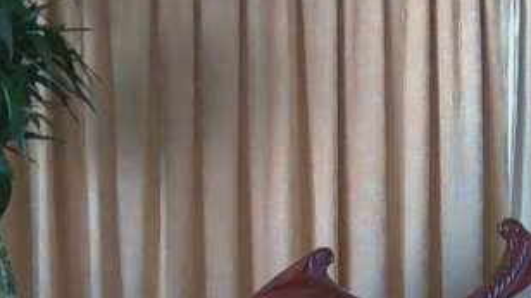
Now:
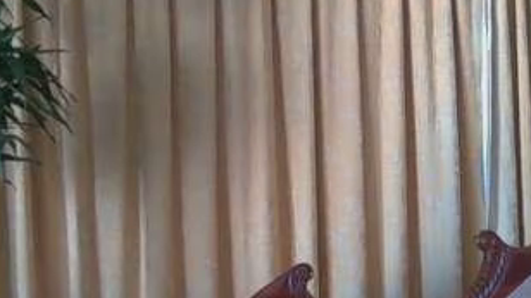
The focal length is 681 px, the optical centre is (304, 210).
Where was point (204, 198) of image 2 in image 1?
[225, 181]
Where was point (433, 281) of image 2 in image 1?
[454, 268]
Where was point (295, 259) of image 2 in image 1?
[315, 243]
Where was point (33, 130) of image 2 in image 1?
[57, 108]
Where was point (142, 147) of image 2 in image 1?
[164, 128]
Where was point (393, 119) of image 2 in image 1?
[417, 104]
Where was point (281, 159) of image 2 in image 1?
[303, 142]
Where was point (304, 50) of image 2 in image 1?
[328, 33]
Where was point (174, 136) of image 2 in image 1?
[197, 118]
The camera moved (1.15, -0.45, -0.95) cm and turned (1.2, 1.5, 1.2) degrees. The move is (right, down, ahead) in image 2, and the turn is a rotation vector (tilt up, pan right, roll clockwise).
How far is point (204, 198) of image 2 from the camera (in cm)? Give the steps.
Match in image 1: (225, 181)
Lens distortion: small
Corrected for the turn = (225, 181) rotated by (-1.2, -1.5, -1.2) degrees = (206, 197)
Disparity in x = 206 − 204 = 2 px, too small to triangulate
Depth by eye ≈ 253.6 cm
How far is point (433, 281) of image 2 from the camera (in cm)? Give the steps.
Match in image 1: (454, 268)
Lens distortion: small
Corrected for the turn = (454, 268) rotated by (-1.2, -1.5, -1.2) degrees = (437, 279)
Disparity in x = 437 − 433 = 4 px, too small to triangulate
Depth by eye ≈ 253.5 cm
